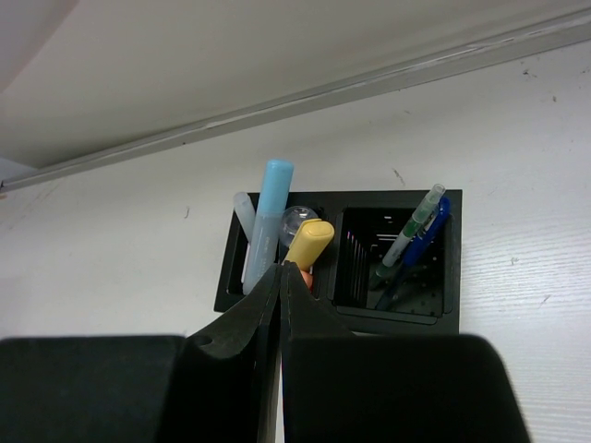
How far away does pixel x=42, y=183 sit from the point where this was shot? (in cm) 68.8 cm
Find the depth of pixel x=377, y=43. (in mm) 440 mm
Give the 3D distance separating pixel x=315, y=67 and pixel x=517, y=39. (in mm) 238 mm
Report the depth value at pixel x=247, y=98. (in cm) 53.3 cm
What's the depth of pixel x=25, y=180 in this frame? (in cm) 71.6 cm
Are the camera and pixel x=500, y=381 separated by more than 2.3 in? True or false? false
